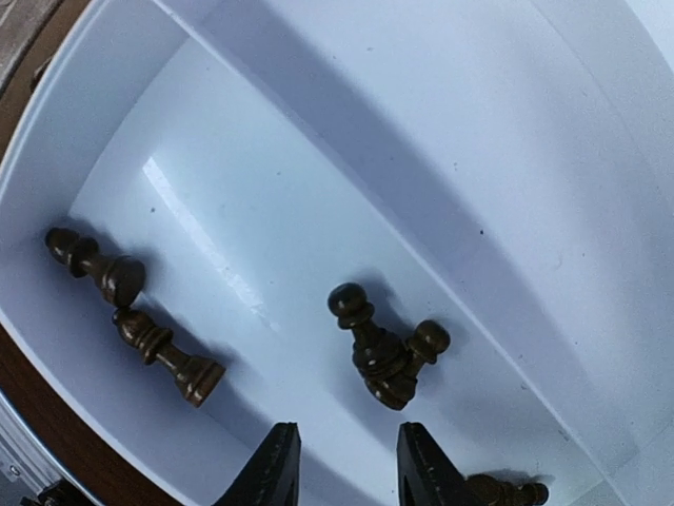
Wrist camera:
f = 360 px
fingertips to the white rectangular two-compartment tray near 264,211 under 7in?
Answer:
yes
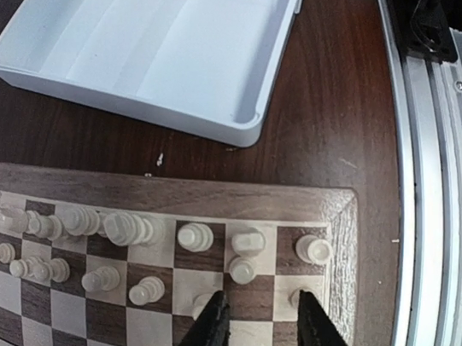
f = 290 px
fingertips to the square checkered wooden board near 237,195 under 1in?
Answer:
no
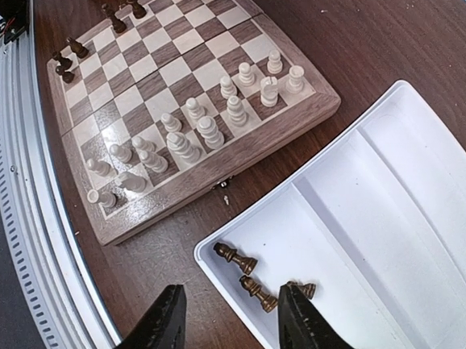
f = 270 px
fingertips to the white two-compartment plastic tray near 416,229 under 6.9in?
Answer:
no
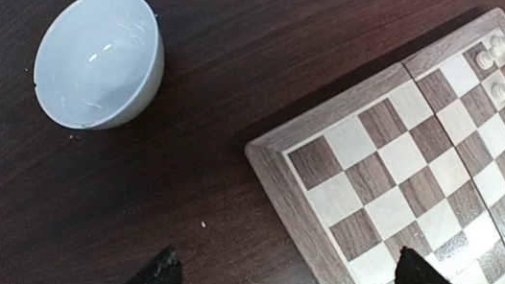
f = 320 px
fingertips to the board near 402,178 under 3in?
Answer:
no
